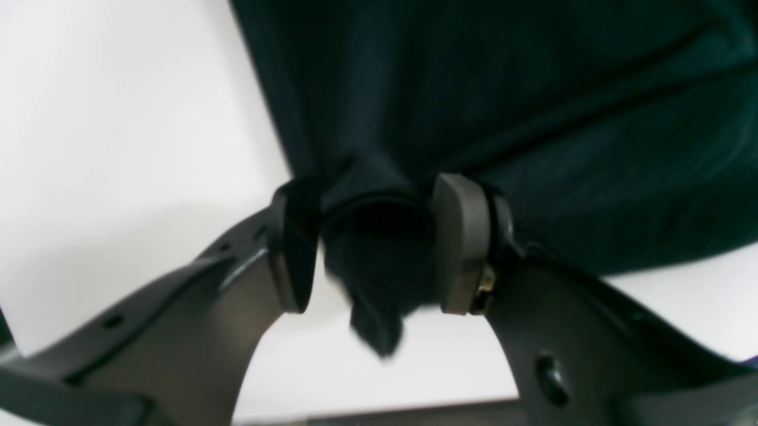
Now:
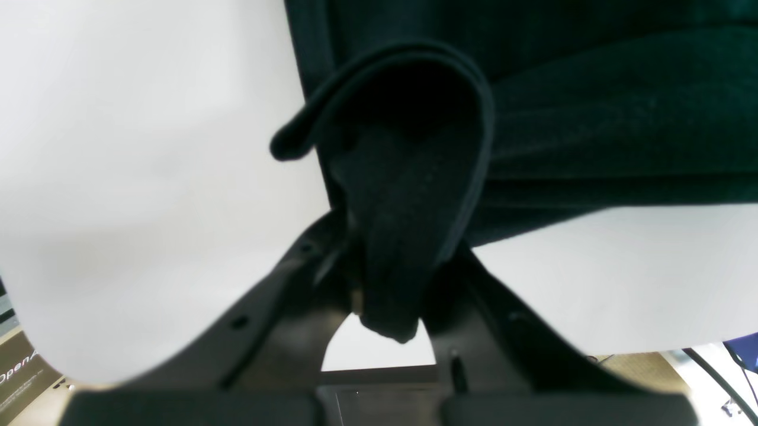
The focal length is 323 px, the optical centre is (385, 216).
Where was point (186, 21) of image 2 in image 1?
[155, 122]
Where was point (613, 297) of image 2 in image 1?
hidden
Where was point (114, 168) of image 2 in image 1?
[102, 243]
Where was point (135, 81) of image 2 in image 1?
[117, 171]
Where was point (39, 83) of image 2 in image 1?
[38, 174]
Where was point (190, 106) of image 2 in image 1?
[162, 189]
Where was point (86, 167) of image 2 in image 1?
[79, 242]
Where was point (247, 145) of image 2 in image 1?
[211, 219]
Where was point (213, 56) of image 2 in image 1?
[178, 148]
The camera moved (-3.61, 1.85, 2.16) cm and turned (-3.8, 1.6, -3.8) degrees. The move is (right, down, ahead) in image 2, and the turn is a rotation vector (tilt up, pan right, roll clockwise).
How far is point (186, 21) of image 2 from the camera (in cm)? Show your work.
Same point in image 1: (155, 122)
Lens distortion: small
Corrected for the turn = (155, 122) rotated by (3.8, -1.6, 3.8) degrees = (143, 80)
Disparity in y = 80 − 21 = 59 px
Pixels from centre = 80 − 216 = -136 px
Depth = (focal length × move down − pixels from centre × move ahead) / disparity = (323 × 1.85 − (-136) × 2.16) / 59 = (597.55 − (-293.76)) / 59 = 891.31 / 59 = 15.1 cm
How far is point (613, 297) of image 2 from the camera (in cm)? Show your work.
Same point in image 1: hidden, so can't triangulate
Estimated depth ≈ 16.4 cm
